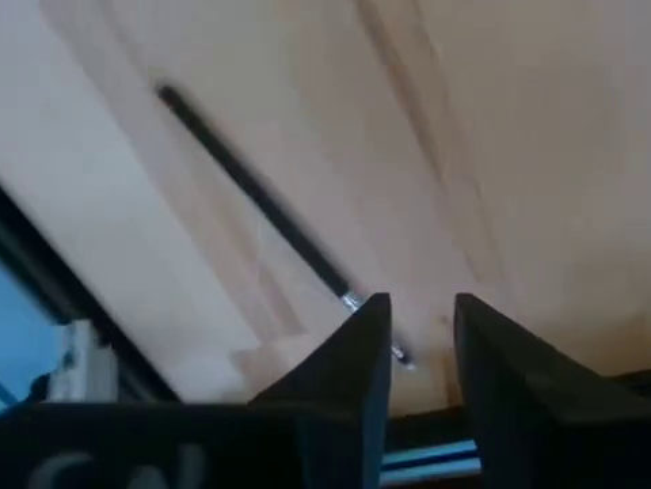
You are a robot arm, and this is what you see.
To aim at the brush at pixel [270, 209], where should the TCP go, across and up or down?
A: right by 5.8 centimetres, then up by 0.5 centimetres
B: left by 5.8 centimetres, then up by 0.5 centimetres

B

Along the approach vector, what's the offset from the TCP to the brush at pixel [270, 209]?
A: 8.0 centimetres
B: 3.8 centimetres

A

